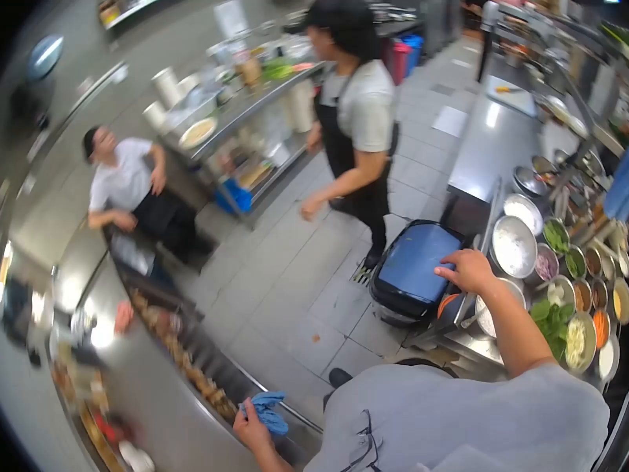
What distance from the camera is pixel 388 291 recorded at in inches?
35.65

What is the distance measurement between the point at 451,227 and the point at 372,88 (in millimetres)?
702

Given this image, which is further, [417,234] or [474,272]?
[417,234]

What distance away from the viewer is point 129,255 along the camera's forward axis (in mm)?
1154

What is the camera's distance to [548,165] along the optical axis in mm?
683

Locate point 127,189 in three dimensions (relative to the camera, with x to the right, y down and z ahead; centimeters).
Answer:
(-117.8, -28.9, 115.7)

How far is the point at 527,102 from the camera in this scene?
1.00m

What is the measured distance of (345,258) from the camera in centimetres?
165.9

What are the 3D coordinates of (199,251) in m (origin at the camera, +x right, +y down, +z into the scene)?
(-0.961, 0.127, 1.857)

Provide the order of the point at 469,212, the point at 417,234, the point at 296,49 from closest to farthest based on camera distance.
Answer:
the point at 469,212 → the point at 417,234 → the point at 296,49

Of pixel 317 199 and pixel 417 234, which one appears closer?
pixel 317 199

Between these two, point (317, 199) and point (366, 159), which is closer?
point (366, 159)

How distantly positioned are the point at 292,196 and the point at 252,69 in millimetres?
1121

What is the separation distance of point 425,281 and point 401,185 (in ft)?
4.13

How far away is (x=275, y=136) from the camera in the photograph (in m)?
1.91

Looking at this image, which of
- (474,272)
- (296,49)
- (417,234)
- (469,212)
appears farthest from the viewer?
(296,49)

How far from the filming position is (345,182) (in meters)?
0.79

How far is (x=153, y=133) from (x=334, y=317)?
5.921 feet

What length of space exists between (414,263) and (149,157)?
5.459ft

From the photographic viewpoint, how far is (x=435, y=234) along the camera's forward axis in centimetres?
92.1

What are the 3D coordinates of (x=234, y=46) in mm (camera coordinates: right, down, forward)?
(-725, -1602, 1511)

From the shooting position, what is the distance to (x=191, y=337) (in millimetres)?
1280

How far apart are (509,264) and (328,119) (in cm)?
75.4
